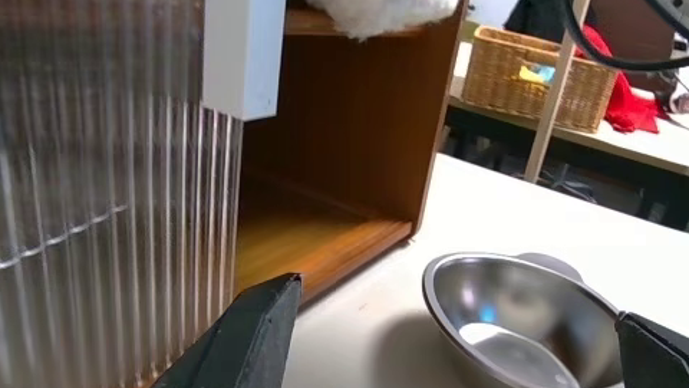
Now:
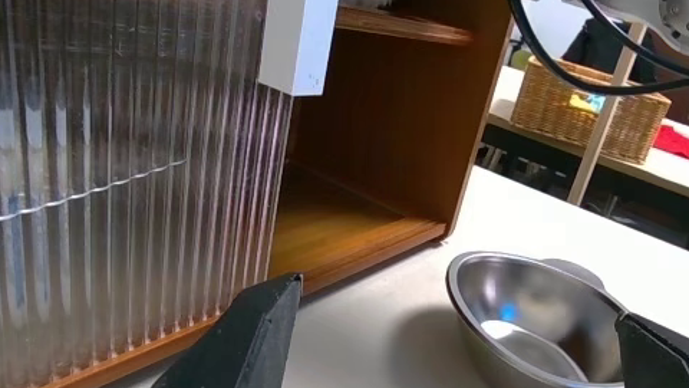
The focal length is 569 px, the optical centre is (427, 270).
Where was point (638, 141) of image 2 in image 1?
[589, 110]
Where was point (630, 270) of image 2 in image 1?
[599, 250]
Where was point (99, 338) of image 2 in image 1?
out of view
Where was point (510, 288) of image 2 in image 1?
[487, 289]
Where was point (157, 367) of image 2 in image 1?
out of view
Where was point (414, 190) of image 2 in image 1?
[375, 189]
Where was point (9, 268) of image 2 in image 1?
out of view
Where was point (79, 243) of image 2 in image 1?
[15, 315]
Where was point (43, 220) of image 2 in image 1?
out of view
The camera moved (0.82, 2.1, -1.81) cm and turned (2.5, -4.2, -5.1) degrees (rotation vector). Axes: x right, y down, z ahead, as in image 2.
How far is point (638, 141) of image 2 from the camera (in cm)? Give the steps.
Match in image 1: (589, 110)
Lens distortion: small
Corrected for the turn = (589, 110) rotated by (-2.5, 4.2, 5.1) degrees = (646, 150)
Disparity in y = 150 - 141 = 9 px, too small to triangulate
Estimated depth ≈ 100.0 cm
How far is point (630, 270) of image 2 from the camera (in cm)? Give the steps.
Match in image 1: (599, 250)
Lens distortion: small
Corrected for the turn = (599, 250) rotated by (-2.5, 4.2, 5.1) degrees = (646, 292)
Disparity in y = 292 - 270 = 22 px
Pixels from centre = 292 - 270 = 22 px
Depth = (focal length · move down - pixels from centre · move ahead) / disparity = (569 · 2.1 - 22 · (-1.81)) / 22 = (1194.9 - (-39.82)) / 22 = 1234.72 / 22 = 56.1 cm
